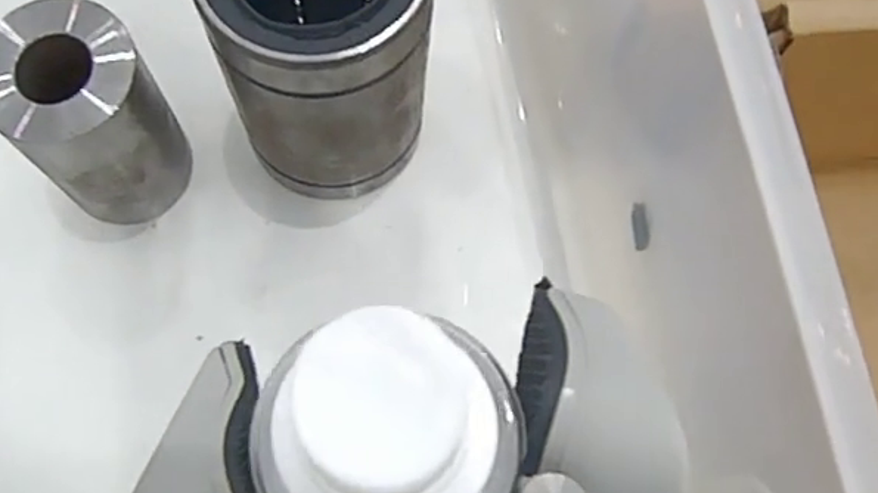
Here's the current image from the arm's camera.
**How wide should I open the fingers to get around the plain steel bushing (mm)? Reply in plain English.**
The plain steel bushing has a width of 34 mm.

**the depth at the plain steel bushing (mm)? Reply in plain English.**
The range from the camera to the plain steel bushing is 157 mm.

